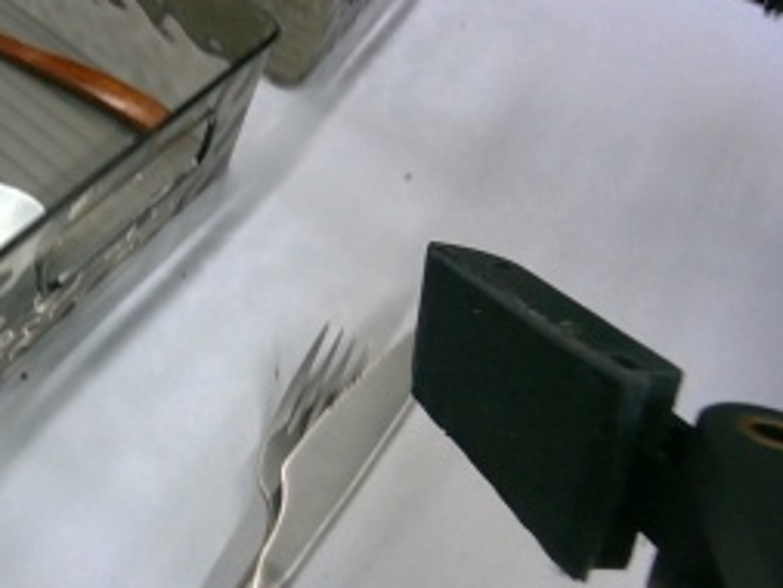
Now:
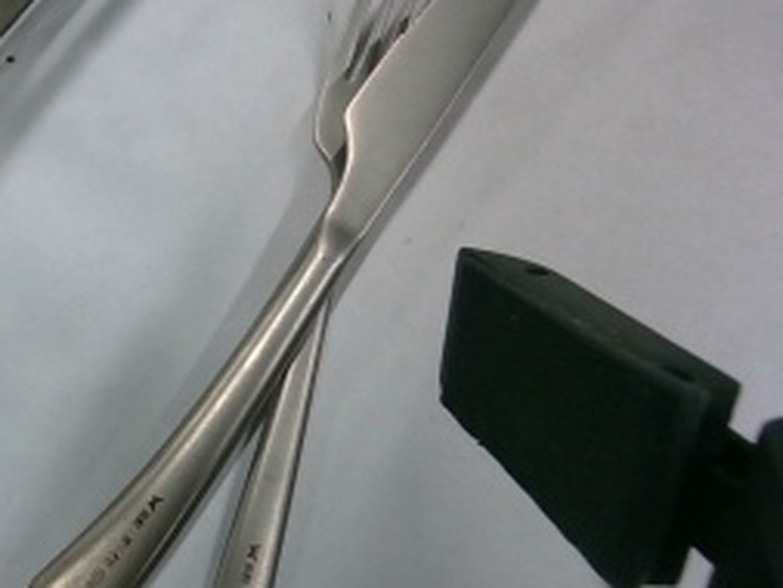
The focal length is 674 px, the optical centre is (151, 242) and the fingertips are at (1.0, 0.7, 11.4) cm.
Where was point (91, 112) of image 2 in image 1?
[82, 432]
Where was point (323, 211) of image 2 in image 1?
[259, 550]
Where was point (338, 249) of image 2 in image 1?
[270, 584]
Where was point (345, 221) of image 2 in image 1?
[275, 560]
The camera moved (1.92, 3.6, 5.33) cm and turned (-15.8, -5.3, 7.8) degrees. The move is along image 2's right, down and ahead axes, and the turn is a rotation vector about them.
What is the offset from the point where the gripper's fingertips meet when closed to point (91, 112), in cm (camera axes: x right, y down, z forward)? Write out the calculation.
In image 1: (82, 432)
Lens distortion: small
Corrected for the turn = (82, 432) rotated by (15.8, 5.3, -7.8) degrees = (159, 244)
Parallax in y = 244 − 112 = 132 px
Pixels from centre = 244 − 242 = 2 px
Depth = (focal length × move down − pixels from centre × move ahead) ÷ parallax = (674 × 3.6 − 2 × 5.33) ÷ 132 = (2426.4 − 10.66) ÷ 132 = 2415.74 ÷ 132 = 18.3 cm
Right of the camera = (x − centre x) × depth ÷ focal length = (91 − 151) × 18.3 ÷ 674 = -1.6 cm
Down from the camera = (y − centre y) × depth ÷ focal length = (112 − 242) × 18.3 ÷ 674 = -3.5 cm
Offset = (right, down, depth) − fingertips = (-1.6, -3.5, 18.3) − (1.0, 0.7, 11.4) = (-2.6, -4.2, 6.9) cm
Between the fingers? no
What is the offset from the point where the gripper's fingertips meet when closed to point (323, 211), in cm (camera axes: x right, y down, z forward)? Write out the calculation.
In image 1: (259, 550)
Lens distortion: small
Corrected for the turn = (259, 550) rotated by (15.8, 5.3, -7.8) degrees = (340, 330)
Parallax in y = 330 − 211 = 119 px
Pixels from centre = 330 − 242 = 88 px
Depth = (focal length × move down − pixels from centre × move ahead) ÷ parallax = (674 × 3.6 − 88 × 5.33) ÷ 119 = (2426.4 − 469.04) ÷ 119 = 1957.36 ÷ 119 = 16.4 cm
Right of the camera = (x − centre x) × depth ÷ focal length = (323 − 151) × 16.4 ÷ 674 = 4.2 cm
Down from the camera = (y − centre y) × depth ÷ focal length = (211 − 242) × 16.4 ÷ 674 = -0.8 cm
Offset = (right, down, depth) − fingertips = (4.2, -0.8, 16.4) − (1.0, 0.7, 11.4) = (3.2, -1.5, 5.0) cm
Between the fingers? no
